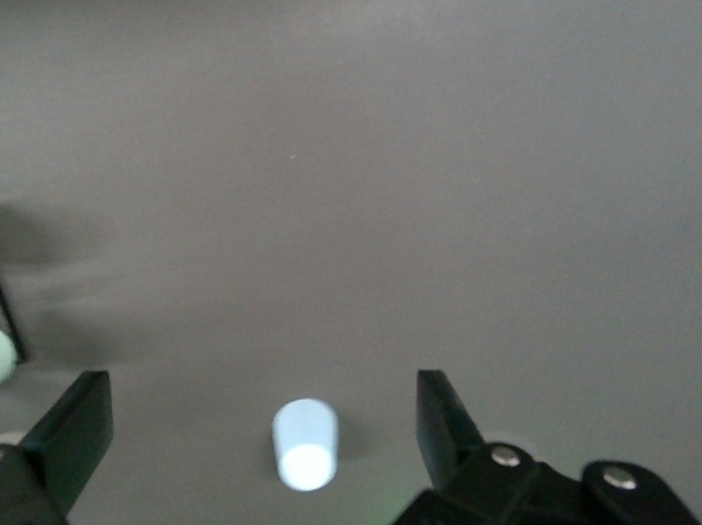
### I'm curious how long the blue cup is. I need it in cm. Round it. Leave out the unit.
10

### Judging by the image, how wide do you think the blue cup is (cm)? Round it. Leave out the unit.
7

